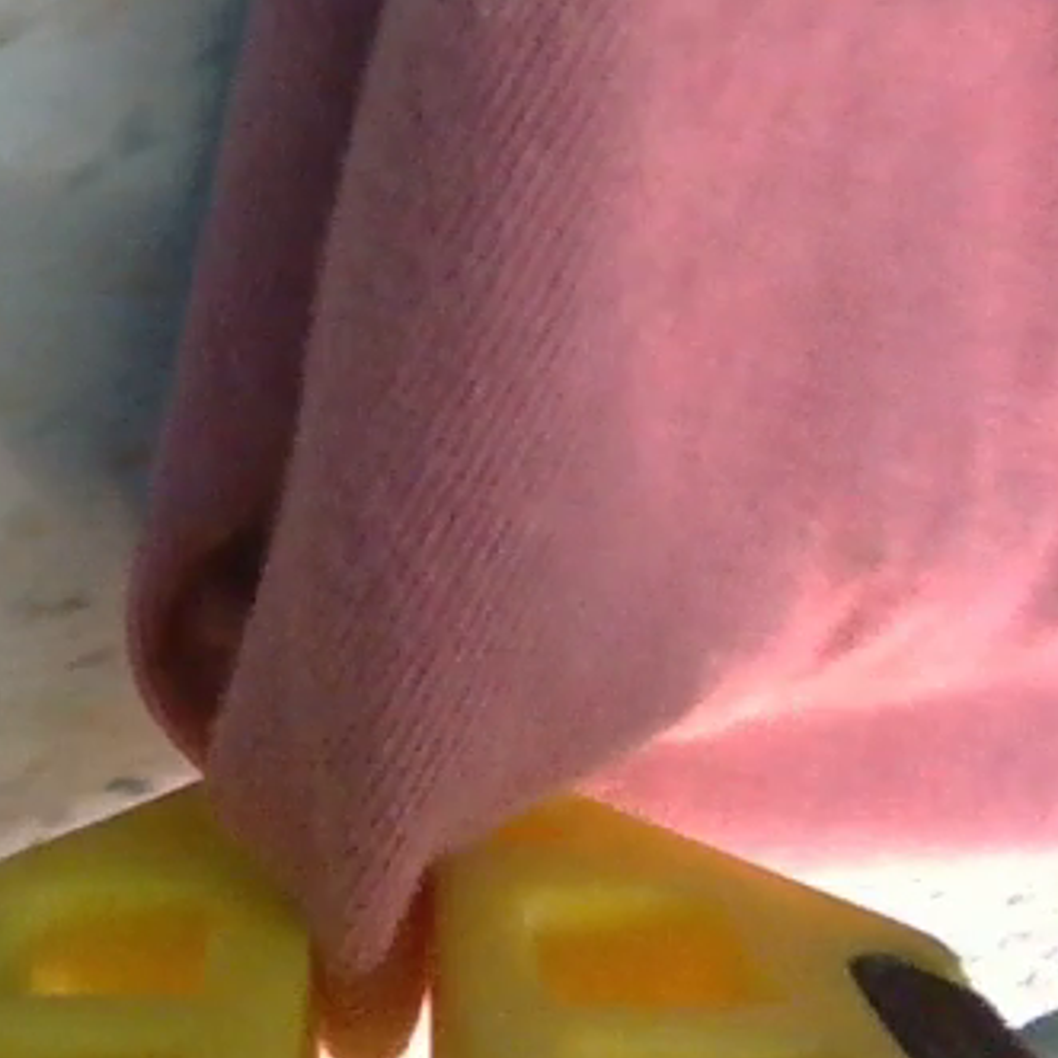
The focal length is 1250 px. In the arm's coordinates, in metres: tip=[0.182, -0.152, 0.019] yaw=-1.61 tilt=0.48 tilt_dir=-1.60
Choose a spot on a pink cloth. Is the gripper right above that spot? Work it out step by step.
Pink cloth: at (781, 381)
Spot straight below the gripper: (306, 717)
Offset right in the picture ≈ 0.033 m
Offset up in the picture ≈ 0.029 m
Picture right, in the arm's axes = (cos(yaw), sin(yaw)) = (cos(-1.61), sin(-1.61)) = (-0.039, -0.999)
Picture up, in the arm's axes = (-sin(yaw), cos(yaw)) = (0.999, -0.039)
Move = offset right × picture right + offset up × picture up = 0.033 × (-0.039, -0.999) + 0.029 × (0.999, -0.039) = (0.028, -0.034) m
New position = tip + move = (0.182, -0.152) + (0.028, -0.034) = (0.210, -0.186) m
Length of the move = √(0.028² + (-0.034)²) = 0.044 m
Lined up (within 0.02 m)? 0.044 ≥ 0.02, so no
